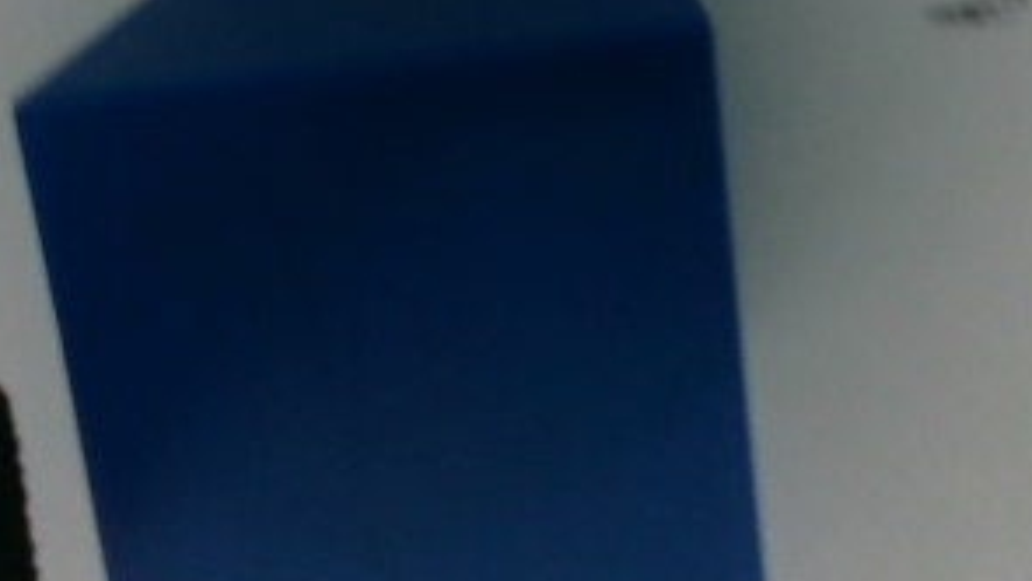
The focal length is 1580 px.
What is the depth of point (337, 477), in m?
0.12
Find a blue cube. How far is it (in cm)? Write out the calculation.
Pixel: (397, 330)
Endpoints: (64, 354), (732, 286)
Size in pixels = √((732 - 64)² + (354 - 286)²) = 671 px
True size ≈ 5.3 cm
Depth = focal length · true size / size in pixels = 1580 · 5.3 / 671 = 12.5 cm
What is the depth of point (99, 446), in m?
0.12
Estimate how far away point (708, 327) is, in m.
0.12
